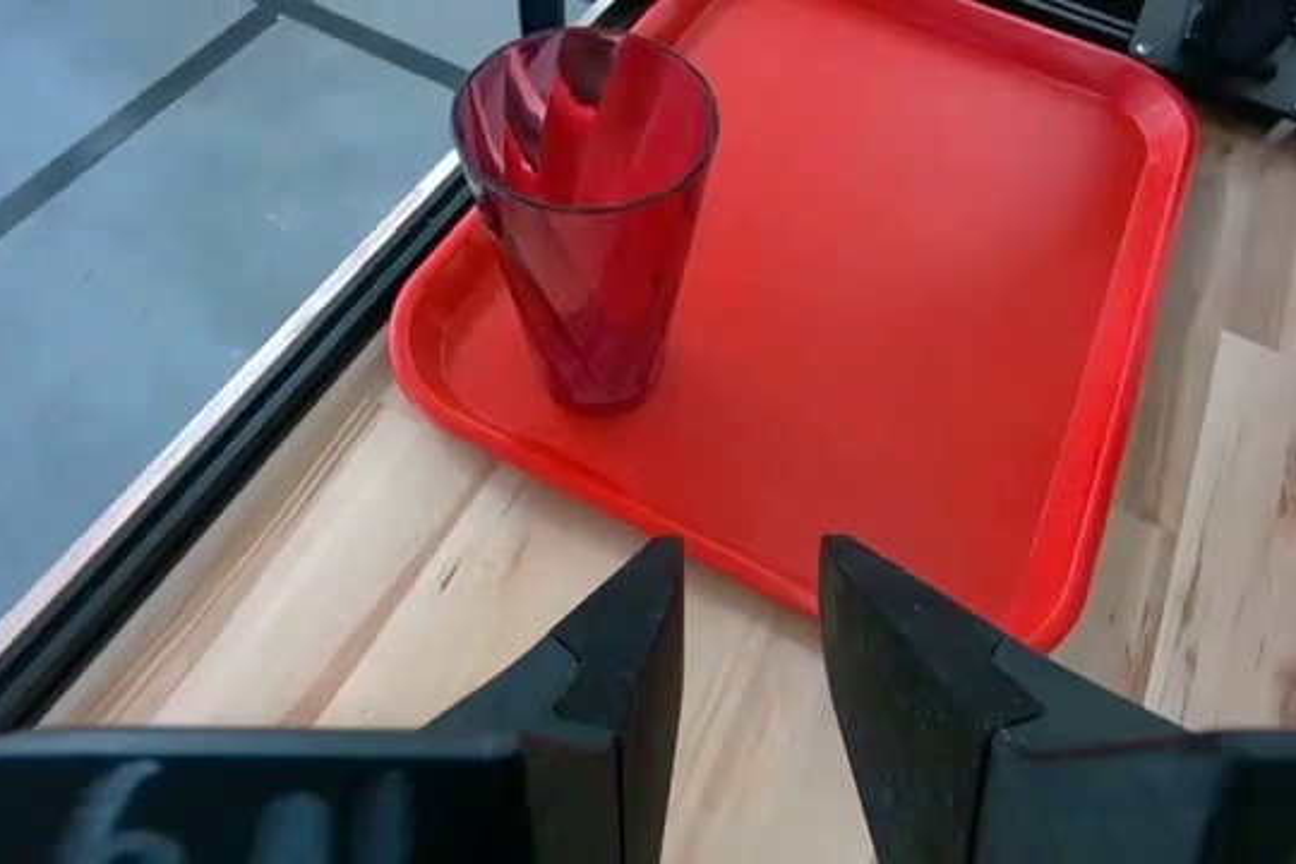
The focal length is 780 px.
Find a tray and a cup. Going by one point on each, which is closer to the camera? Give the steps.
Tray: at (889, 406), depth ≈ 40.4 cm
Cup: at (584, 106), depth ≈ 30.0 cm
Comparison: 30.0 < 40.4
Closer: cup
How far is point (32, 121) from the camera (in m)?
1.578
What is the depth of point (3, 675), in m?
0.302
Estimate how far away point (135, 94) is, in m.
1.632
